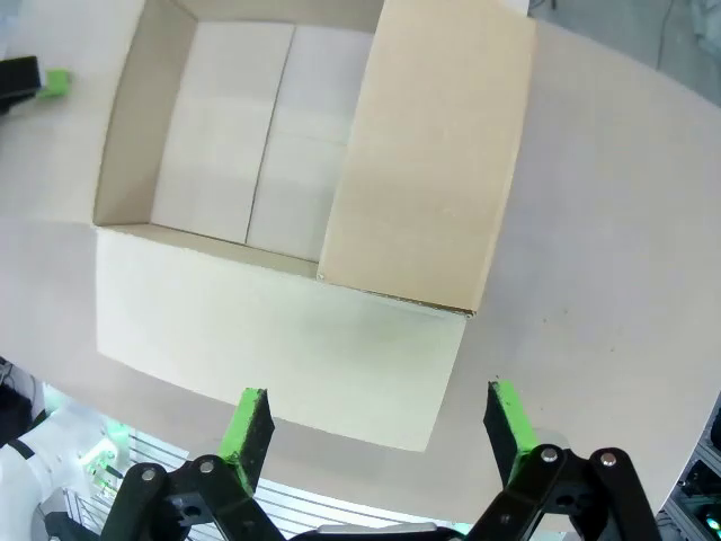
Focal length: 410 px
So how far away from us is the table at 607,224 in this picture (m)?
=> 0.345 metres
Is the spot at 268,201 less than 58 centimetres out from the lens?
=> Yes
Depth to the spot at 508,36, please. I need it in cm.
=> 24.6 centimetres
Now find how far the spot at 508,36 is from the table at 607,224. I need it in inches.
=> 8.1 inches
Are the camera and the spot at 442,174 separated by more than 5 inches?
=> Yes
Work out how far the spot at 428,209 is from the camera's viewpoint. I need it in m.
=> 0.281 metres
